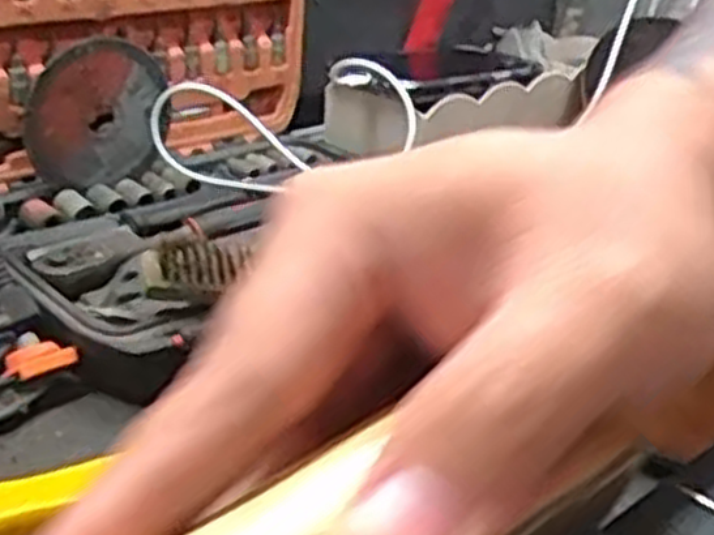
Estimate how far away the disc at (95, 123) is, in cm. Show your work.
Endpoints: (94, 37), (94, 186)
Physical span ≈ 8.3 cm
Apparent span = 186 − 37 = 149 px
Focal length ≈ 1020 px
Distance = focal length × physical span ÷ apparent span = 1020 × 8.3 ÷ 149 = 56.8 cm
